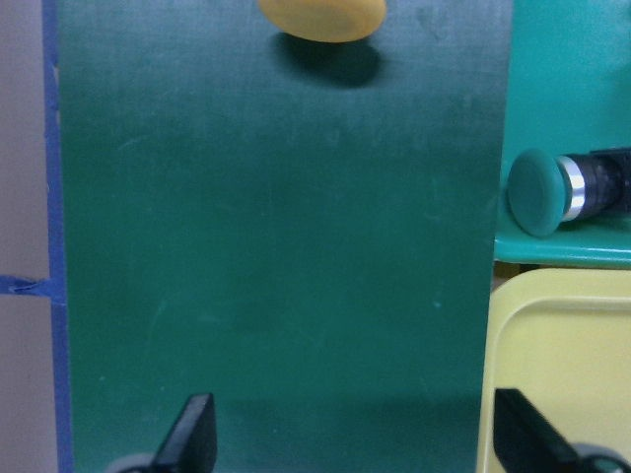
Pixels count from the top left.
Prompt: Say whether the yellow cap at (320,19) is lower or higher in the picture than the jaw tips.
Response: higher

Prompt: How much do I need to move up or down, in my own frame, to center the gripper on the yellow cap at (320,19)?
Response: up: 123 mm

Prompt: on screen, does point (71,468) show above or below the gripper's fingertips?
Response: below

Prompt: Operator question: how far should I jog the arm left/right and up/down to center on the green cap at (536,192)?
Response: right: 83 mm, up: 72 mm

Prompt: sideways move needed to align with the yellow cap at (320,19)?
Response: left: 11 mm

